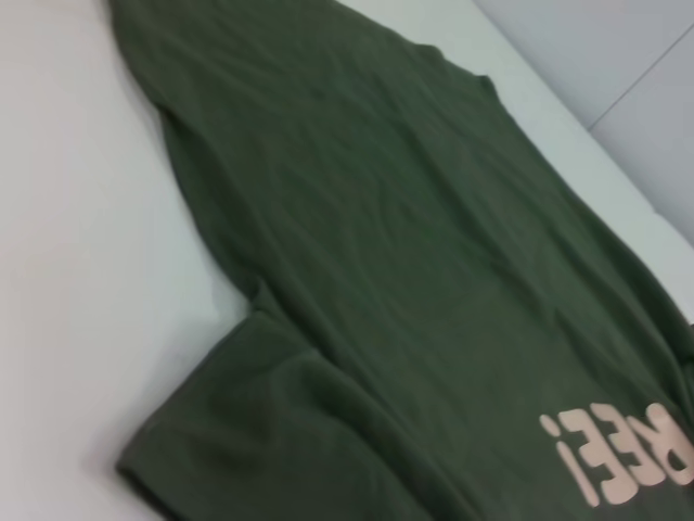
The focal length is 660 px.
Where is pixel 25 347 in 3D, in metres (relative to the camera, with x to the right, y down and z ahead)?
(-0.097, 0.026, 0.206)

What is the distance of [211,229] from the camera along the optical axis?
0.982 ft

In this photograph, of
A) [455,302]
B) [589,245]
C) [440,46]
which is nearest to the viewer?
[455,302]

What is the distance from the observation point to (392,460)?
0.836 feet

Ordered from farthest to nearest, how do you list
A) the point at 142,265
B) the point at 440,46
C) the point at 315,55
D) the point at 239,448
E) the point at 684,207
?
the point at 684,207, the point at 440,46, the point at 315,55, the point at 142,265, the point at 239,448

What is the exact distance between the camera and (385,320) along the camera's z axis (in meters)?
0.332

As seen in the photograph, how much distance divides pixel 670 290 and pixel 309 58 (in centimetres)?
45.0

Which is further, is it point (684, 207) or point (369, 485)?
point (684, 207)

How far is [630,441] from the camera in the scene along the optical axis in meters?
0.403

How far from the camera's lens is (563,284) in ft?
1.675

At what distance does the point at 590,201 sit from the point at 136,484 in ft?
2.191

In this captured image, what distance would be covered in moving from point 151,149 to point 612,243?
18.76 inches

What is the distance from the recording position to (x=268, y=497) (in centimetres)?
21.7

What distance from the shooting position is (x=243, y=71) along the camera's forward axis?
43.4 centimetres

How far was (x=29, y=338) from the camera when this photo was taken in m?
0.209

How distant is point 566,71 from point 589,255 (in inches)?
23.85

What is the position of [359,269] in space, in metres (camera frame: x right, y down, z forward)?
(0.010, 0.003, 0.350)

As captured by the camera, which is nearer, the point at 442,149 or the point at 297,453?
the point at 297,453

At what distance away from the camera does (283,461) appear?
8.98 inches

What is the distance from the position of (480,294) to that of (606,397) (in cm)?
10.4

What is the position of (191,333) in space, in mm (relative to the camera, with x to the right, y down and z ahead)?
(-56, 26, 250)

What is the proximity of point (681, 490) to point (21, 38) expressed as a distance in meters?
0.439

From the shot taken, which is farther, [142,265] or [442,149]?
[442,149]
